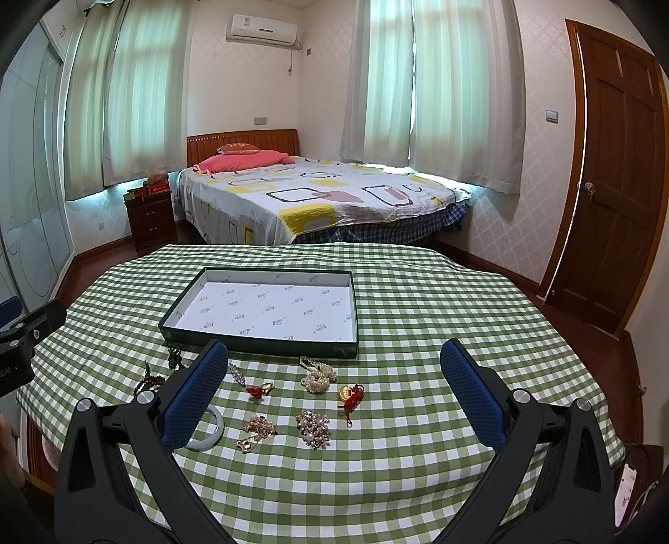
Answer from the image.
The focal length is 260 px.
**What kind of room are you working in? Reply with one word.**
Bedroom

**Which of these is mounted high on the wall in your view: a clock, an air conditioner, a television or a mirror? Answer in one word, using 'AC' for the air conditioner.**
AC

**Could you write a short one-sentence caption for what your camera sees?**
A gripper reaches over a checkered tablecloth with small trinkets and an open tray on it.

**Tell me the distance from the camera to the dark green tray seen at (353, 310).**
About 0.44 metres.

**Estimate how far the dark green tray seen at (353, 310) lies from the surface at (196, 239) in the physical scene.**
That's roughly 2.11 metres.

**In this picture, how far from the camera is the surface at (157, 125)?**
Maybe 1.77 metres.

